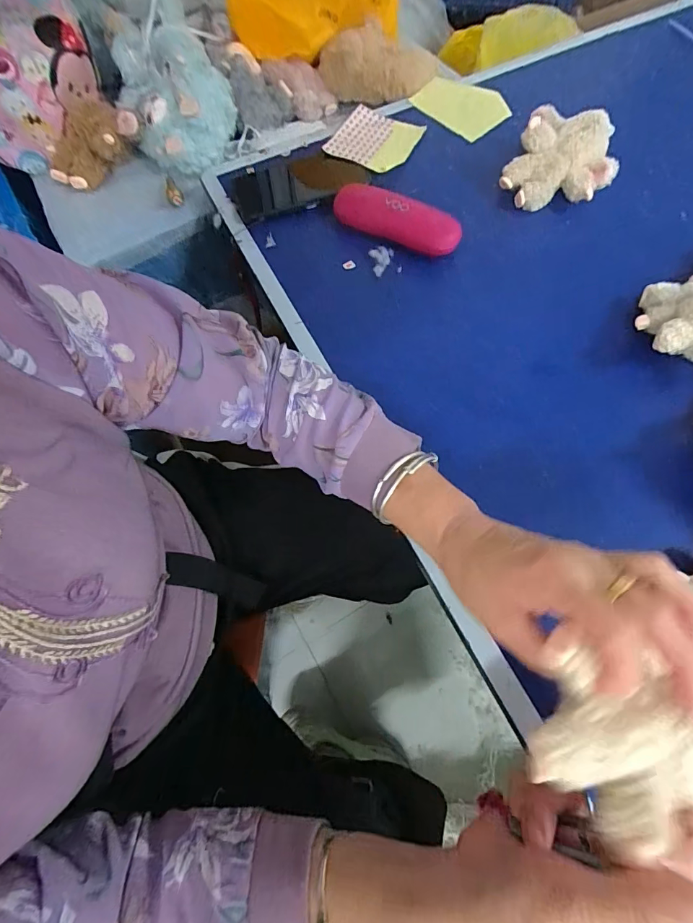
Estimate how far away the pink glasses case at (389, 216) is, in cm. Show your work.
Opposite edges: (334, 196), (459, 242)
Actual span ≈ 15.3 cm
Span in pixels = √((459 − 334)² + (242 − 196)²) = 133 px
Focal length ≈ 420 px
Distance = focal length × actual span / span in pixels = 420 × 15.3 / 133 = 48.3 cm
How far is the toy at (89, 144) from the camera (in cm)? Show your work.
Opposite edges: (108, 102), (79, 191)
Actual span ≈ 12.5 cm
Span in pixels = √((108 − 79)² + (191 − 102)²) = 94 px
Distance = focal length × actual span / span in pixels = 420 × 12.5 / 94 = 55.9 cm
